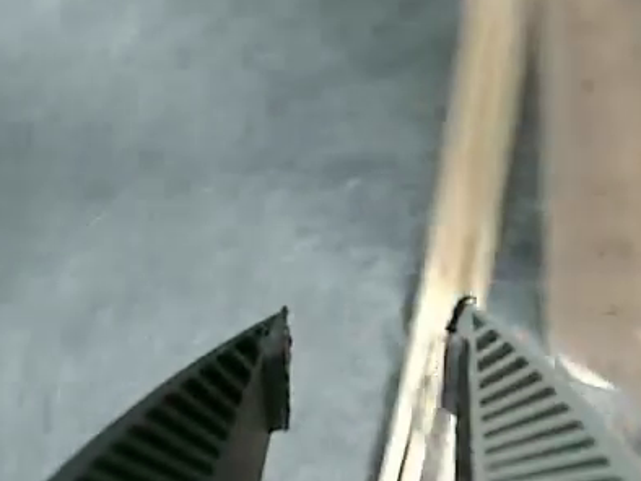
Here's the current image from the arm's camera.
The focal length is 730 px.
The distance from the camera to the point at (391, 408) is 233 mm.
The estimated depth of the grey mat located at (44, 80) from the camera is 242 mm.
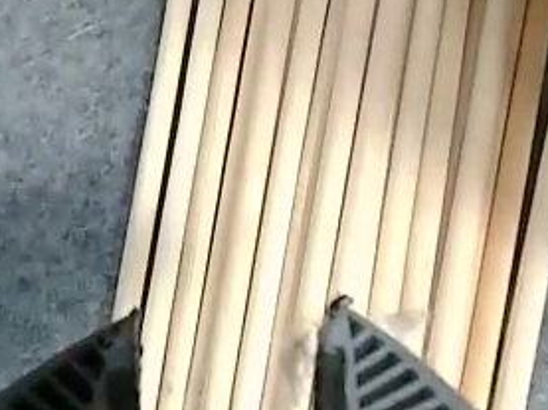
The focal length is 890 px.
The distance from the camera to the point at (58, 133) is 192 mm.
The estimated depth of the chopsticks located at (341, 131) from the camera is 187 mm.
